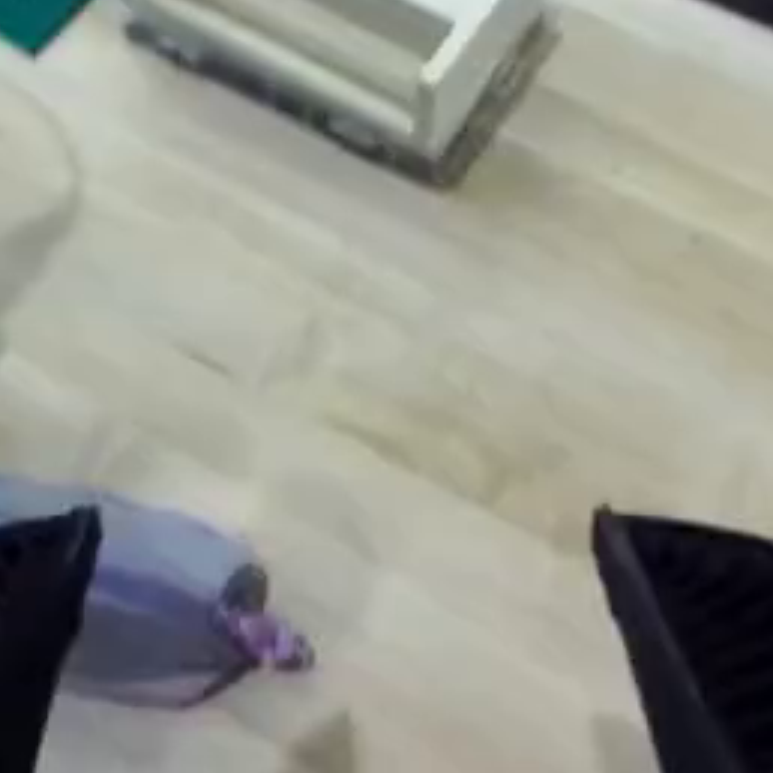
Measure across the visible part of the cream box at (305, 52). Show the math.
Physical span ≈ 20.6 cm
Opposite edges: (160, 52), (546, 52)
Span in the image = 546 - 160 = 386 px
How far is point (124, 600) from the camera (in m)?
0.406
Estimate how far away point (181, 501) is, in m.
0.500
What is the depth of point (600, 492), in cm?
49.8
